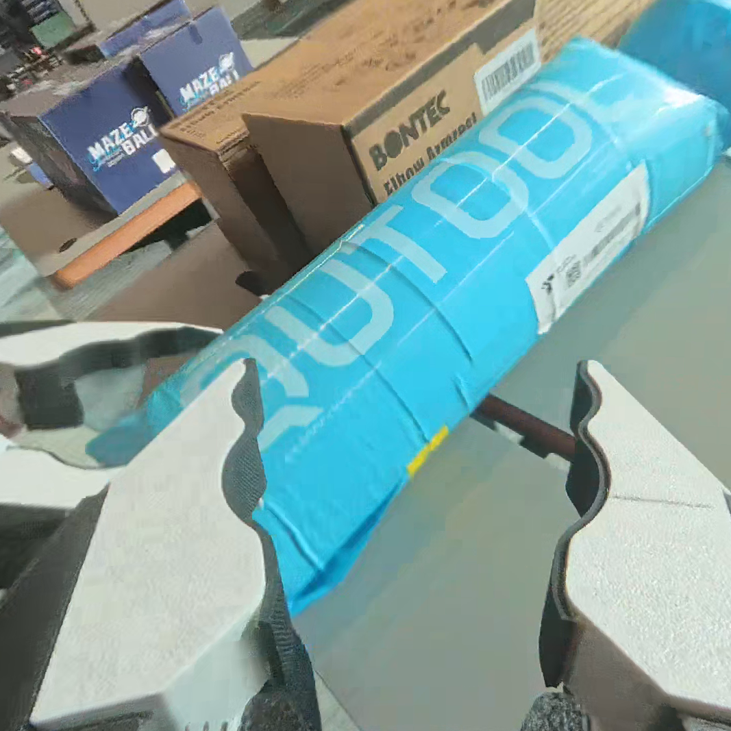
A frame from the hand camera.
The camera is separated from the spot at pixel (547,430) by 302 millimeters.
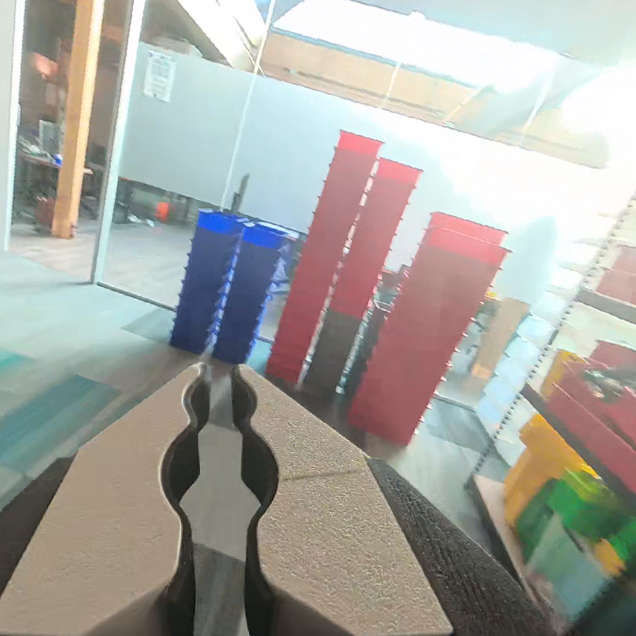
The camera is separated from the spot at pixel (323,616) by 61 millimeters.
